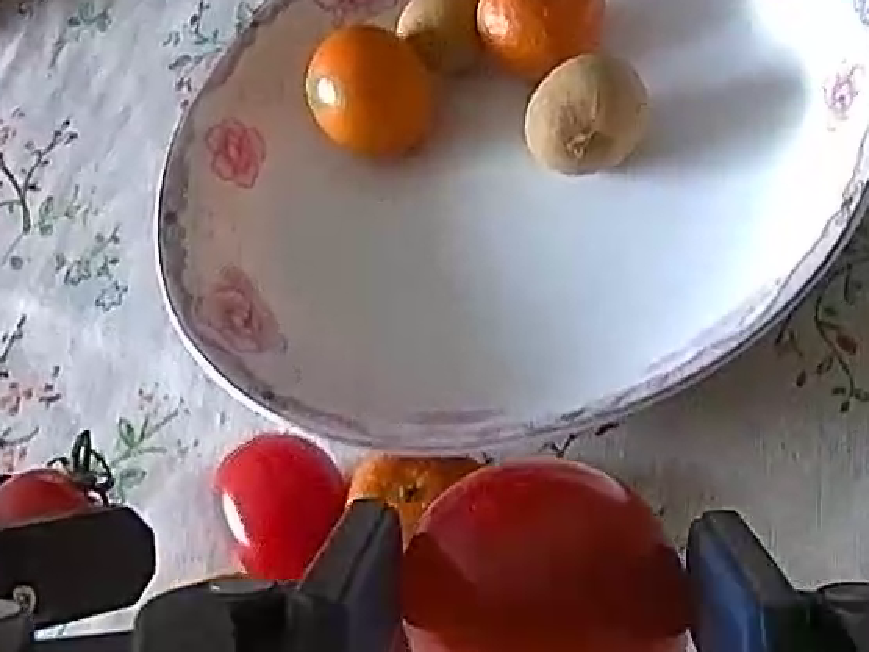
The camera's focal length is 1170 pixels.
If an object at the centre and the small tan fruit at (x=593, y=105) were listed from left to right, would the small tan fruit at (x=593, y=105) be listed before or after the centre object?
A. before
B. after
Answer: B. after
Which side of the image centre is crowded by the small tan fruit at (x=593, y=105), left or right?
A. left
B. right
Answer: B. right
